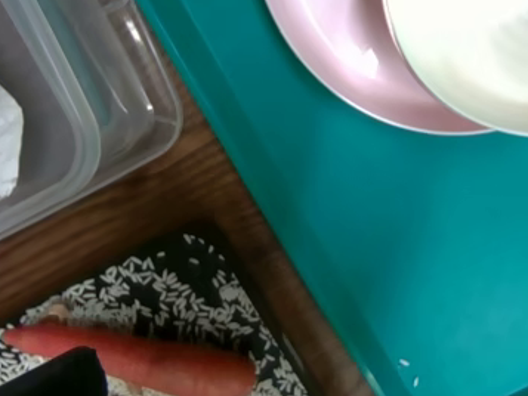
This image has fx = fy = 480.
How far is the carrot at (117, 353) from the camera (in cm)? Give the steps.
Real size ≈ 12.7 cm
Edge pixels: (16, 328), (253, 387)
Apparent size = √((253 − 16)² + (387 − 328)²) = 244 px
Depth = focal length × real size ÷ apparent size = 480 × 12.7 ÷ 244 = 25.0 cm
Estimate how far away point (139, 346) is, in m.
0.250
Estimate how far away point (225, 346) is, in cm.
27.0
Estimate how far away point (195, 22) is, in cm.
22.9
